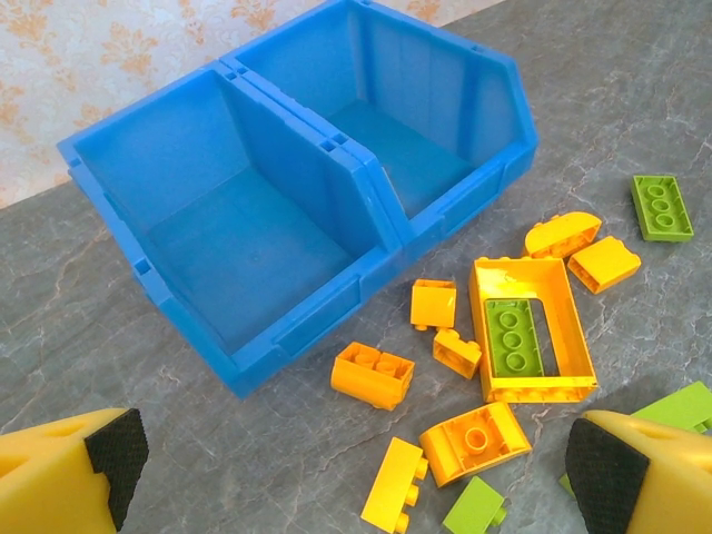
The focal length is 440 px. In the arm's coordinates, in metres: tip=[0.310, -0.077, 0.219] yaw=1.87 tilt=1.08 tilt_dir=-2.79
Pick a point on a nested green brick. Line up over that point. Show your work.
Nested green brick: pixel (514, 337)
Spot straight below the gripper: (392, 523)
Offset right in the image: about 0.093 m
Offset up in the image: about 0.117 m
Image right, in the arm's axes = (cos(yaw), sin(yaw)) = (cos(1.87), sin(1.87)) = (-0.295, 0.956)
Image up, in the arm's axes = (-sin(yaw), cos(yaw)) = (-0.956, -0.295)
Move = offset right * image right + offset up * image up = 0.093 * (-0.295, 0.956) + 0.117 * (-0.956, -0.295) = (-0.139, 0.054) m
Target = tip + move = (0.310, -0.077) + (-0.139, 0.054) = (0.171, -0.023) m
Distance to move = sqrt((-0.139)^2 + 0.054^2) = 0.149 m
Lined up already (within 0.02 m)? 0.149 >= 0.02, so no
